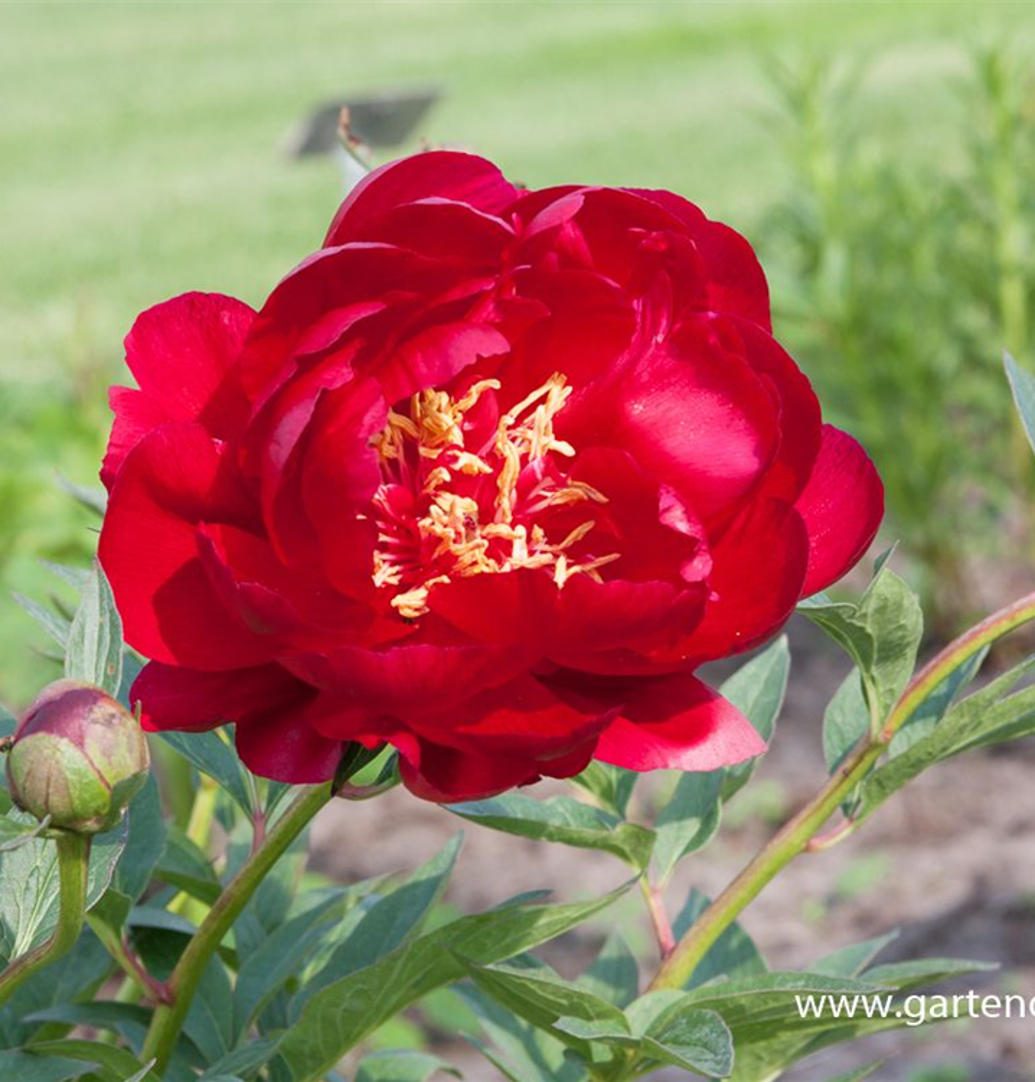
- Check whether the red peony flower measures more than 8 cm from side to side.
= Yes.
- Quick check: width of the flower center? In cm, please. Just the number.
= 4.5
